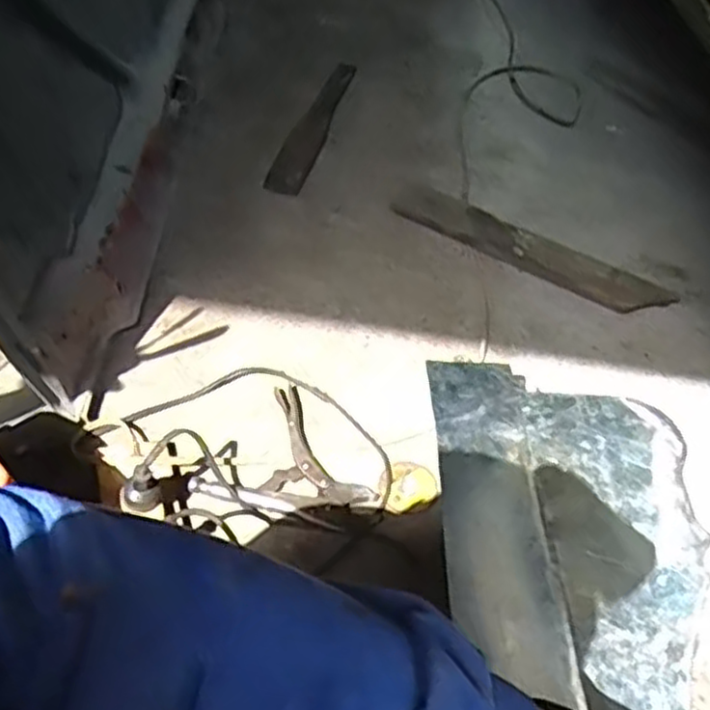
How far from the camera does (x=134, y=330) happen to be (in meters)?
1.012

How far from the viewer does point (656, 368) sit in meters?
1.069

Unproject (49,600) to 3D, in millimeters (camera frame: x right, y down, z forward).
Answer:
(-100, 80, 245)

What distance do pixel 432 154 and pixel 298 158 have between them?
0.235 metres

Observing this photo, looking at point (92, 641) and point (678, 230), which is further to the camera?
point (678, 230)

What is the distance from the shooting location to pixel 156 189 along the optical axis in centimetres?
112.9

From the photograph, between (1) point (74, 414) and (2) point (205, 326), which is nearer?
(1) point (74, 414)

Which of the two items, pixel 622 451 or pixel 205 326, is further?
pixel 205 326

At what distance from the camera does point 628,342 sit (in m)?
1.092

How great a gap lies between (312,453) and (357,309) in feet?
0.881

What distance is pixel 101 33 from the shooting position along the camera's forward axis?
123.3cm

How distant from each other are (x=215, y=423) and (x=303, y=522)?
0.174m

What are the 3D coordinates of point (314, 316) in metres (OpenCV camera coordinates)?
(-0.057, -0.054, 1.067)

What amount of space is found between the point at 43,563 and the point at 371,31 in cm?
160.9

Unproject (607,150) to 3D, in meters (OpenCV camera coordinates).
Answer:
(0.462, -0.376, 1.370)

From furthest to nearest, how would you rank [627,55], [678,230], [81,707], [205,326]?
[627,55]
[678,230]
[205,326]
[81,707]

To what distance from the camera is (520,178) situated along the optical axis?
1.289 meters

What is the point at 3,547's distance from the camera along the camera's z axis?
0.802 feet

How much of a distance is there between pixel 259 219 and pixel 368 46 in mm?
642

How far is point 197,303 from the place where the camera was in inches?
41.69

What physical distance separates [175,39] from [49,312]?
685mm

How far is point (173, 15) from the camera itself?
1297mm

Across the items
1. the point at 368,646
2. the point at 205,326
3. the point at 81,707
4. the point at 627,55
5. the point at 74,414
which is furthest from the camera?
the point at 627,55
